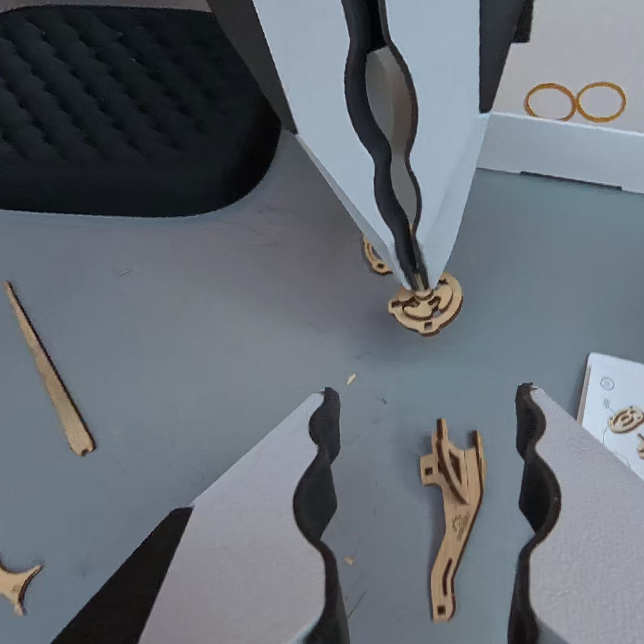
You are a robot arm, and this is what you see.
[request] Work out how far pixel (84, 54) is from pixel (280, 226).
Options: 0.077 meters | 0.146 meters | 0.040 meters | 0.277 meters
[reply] 0.146 meters
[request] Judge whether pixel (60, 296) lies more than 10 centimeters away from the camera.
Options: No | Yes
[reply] Yes
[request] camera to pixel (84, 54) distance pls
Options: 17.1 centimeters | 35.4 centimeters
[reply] 35.4 centimeters
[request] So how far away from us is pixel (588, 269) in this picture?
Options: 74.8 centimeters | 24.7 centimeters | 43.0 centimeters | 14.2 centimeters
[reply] 24.7 centimeters
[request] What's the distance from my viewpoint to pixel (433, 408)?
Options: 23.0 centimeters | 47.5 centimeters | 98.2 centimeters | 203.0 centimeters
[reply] 23.0 centimeters
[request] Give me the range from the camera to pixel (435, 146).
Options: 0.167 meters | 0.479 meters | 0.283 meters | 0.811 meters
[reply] 0.167 meters
